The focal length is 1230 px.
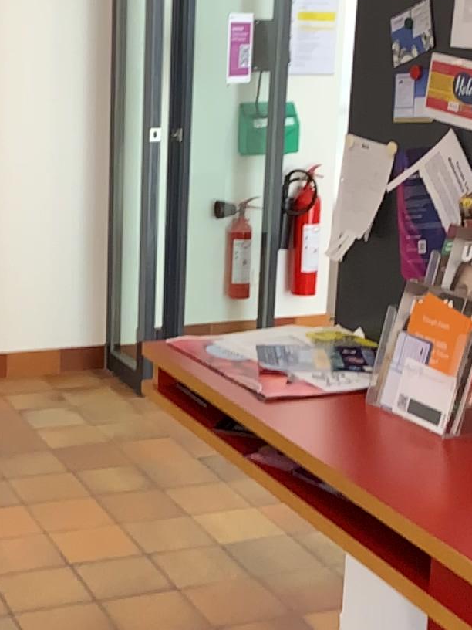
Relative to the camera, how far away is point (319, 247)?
3062 millimetres

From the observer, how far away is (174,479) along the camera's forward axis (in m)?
4.40

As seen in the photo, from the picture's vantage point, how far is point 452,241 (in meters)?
2.36

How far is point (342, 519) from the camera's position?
80.9 inches

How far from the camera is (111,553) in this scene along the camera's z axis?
375 centimetres

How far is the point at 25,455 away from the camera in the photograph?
14.9ft

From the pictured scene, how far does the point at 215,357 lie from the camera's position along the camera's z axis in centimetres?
267

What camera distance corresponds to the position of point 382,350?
253 cm
